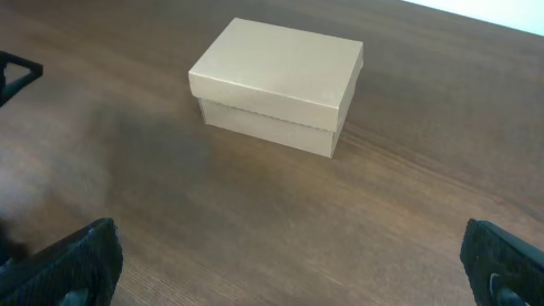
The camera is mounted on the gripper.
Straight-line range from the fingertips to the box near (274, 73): 36.6 centimetres.
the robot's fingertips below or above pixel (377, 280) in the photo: Above.
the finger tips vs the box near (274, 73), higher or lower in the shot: Lower.
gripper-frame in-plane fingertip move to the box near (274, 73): 2.9 centimetres to the left / 8.1 centimetres down.
